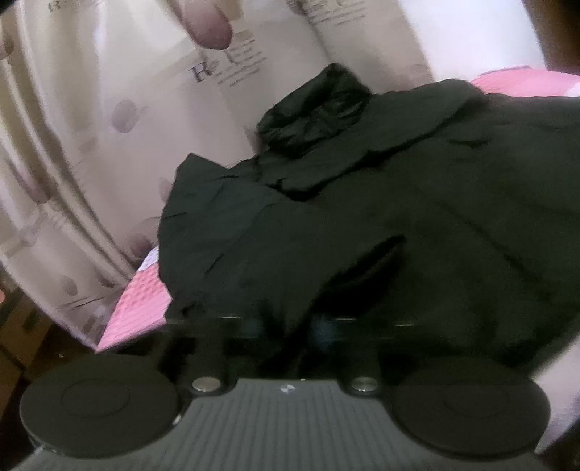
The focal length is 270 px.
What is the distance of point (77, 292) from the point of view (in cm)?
71.4

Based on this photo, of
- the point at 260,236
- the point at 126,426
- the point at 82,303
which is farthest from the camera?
the point at 82,303

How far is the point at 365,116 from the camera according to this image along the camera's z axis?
48.9 centimetres

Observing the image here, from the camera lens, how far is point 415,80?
523mm

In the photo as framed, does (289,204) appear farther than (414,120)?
No

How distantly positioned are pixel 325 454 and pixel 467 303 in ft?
0.35

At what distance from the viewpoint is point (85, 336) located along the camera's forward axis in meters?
0.68

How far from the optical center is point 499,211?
0.14 metres

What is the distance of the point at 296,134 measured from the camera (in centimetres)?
52.0

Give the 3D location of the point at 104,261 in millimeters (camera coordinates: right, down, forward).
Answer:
(-485, 52, 598)

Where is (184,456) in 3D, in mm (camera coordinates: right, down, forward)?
(-20, 43, 38)

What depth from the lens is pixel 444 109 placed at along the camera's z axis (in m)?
0.31

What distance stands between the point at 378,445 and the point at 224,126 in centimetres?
62.4

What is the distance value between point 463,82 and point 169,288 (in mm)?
558

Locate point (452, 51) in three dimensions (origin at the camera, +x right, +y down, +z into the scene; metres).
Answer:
(0.447, -0.512, 0.481)

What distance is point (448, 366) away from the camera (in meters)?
0.06

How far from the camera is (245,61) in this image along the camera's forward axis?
0.46 meters

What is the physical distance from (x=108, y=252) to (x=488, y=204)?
2.474 ft

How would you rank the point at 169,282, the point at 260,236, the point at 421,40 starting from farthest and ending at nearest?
the point at 421,40 > the point at 169,282 > the point at 260,236

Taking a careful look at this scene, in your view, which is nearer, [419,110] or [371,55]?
[419,110]

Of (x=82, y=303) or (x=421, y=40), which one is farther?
(x=82, y=303)

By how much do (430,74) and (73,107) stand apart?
34.95 inches

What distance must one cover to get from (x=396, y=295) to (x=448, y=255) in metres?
0.04
